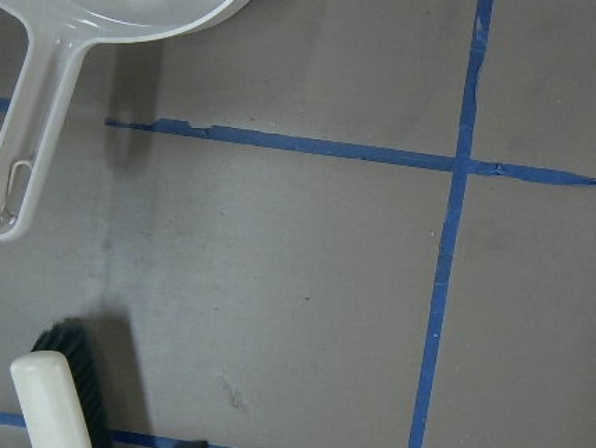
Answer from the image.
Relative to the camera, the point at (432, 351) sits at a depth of 46.1cm.
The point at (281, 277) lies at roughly 46.8cm from the camera.
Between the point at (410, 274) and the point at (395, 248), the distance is 2.2cm.
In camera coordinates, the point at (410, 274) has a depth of 45.4cm.
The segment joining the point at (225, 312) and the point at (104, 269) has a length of 9.4cm.
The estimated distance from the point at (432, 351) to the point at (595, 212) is 15.0cm.
